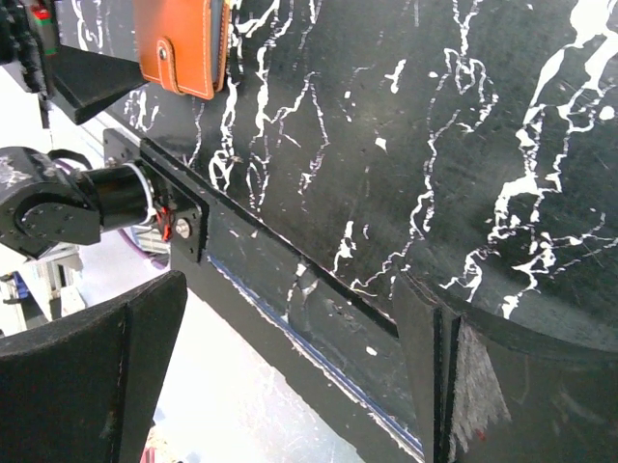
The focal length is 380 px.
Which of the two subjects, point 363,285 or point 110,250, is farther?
point 110,250

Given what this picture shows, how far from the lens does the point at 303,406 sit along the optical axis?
1.071 feet

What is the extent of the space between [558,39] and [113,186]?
0.350 meters

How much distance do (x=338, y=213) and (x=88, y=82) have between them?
0.232 metres

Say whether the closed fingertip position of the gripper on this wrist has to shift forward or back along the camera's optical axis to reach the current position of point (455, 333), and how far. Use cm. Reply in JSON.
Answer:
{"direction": "back", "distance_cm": 5.7}

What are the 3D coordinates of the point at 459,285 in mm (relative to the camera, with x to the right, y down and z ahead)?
(79, 26, 200)

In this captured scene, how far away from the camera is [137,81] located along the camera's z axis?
1.066 feet

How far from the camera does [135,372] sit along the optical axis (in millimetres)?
102

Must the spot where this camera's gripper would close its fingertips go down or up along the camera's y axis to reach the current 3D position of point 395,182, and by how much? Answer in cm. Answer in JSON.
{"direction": "up", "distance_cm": 4.6}

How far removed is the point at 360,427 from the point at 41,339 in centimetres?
25.6

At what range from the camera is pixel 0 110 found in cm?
52.2

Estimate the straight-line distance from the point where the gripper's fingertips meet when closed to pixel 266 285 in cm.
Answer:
17.5

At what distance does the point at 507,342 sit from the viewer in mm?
75

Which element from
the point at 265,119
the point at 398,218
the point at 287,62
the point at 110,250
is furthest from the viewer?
the point at 110,250

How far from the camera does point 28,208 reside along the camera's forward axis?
29.1 centimetres

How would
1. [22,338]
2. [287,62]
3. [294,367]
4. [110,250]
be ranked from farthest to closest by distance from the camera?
1. [110,250]
2. [294,367]
3. [287,62]
4. [22,338]

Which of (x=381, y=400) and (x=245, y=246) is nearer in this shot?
(x=381, y=400)

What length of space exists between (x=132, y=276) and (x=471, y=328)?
20.37 inches

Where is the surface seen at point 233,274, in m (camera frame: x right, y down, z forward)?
(-0.070, 0.036, 0.348)

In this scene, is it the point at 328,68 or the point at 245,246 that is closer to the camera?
the point at 328,68

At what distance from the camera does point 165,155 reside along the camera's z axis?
14.46 inches

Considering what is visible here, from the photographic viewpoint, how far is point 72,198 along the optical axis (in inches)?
12.27

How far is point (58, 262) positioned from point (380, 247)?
2.346 feet

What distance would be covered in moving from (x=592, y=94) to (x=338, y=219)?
14.1cm

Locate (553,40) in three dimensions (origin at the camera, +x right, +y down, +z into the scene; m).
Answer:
(0.095, -0.076, 0.146)

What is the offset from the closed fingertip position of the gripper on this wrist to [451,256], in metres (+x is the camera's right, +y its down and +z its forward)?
(0.082, -0.006, 0.049)

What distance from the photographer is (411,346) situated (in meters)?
0.126
